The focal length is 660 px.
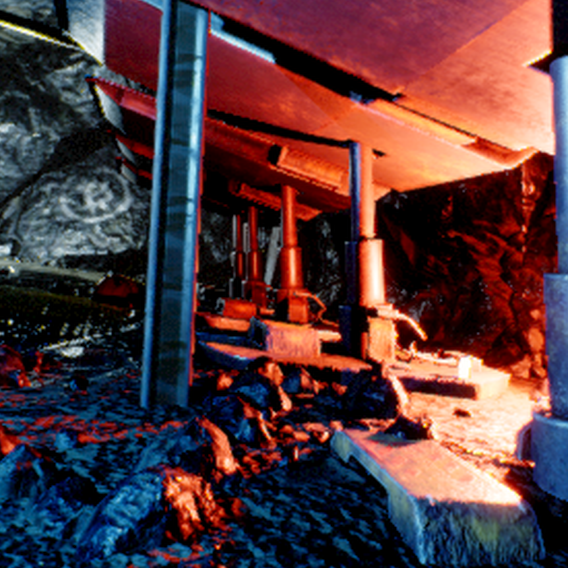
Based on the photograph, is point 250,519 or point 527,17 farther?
point 527,17

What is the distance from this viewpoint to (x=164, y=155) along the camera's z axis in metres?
2.83

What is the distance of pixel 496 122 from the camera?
2811mm

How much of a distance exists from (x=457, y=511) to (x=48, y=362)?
2673mm

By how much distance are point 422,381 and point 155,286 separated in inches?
72.3

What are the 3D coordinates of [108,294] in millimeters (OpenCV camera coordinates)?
(-2987, 133, 11569)

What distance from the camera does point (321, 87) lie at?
3745 mm

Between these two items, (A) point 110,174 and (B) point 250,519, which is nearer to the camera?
(B) point 250,519

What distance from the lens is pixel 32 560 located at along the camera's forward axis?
4.93 feet

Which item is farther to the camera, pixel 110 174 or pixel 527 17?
pixel 110 174

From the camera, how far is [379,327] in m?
4.43

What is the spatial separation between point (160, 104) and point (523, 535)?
213cm

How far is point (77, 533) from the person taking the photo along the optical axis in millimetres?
1633

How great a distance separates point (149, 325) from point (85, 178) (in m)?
16.2

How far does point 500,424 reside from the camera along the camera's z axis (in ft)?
10.7

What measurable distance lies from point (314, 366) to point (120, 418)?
144cm

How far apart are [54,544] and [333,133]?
11.5 feet

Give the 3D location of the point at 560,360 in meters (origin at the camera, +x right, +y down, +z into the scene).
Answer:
(0.89, 0.24, 2.10)

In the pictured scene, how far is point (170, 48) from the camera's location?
2821 millimetres

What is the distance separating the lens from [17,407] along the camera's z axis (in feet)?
8.87

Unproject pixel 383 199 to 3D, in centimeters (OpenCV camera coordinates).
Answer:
(138, -119, 893)

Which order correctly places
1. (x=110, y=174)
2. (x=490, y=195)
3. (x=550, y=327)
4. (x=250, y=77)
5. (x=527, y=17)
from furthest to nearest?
1. (x=110, y=174)
2. (x=490, y=195)
3. (x=250, y=77)
4. (x=550, y=327)
5. (x=527, y=17)

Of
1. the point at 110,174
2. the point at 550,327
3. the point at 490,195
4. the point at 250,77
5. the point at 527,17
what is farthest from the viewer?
the point at 110,174
